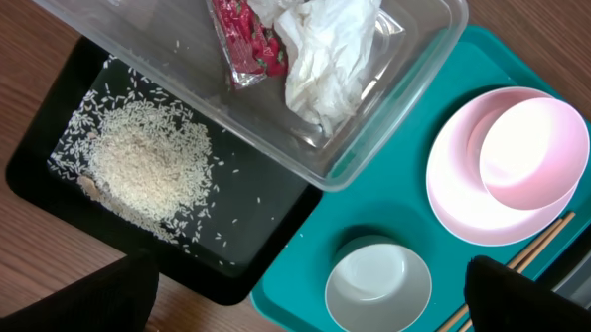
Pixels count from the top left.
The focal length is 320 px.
If I want the fingers aimed exactly at the black tray seen at <224, 285>, how do I shift them without going forward, in centimeters? Roughly is fine.

left by 11cm, down by 24cm

if the hand moves 37cm straight ahead, does it still fall short of the teal tray seen at <381, 203>
Yes or no?

no

sideways offset the teal tray seen at <381, 203> vs gripper
Answer in centimeters. Roughly is fine.

right by 8cm

Please estimate how far the black tray seen at <224, 285> lies ahead of the gripper tips along its pointing axis. Answer in centimeters. Roughly is fine.

20cm

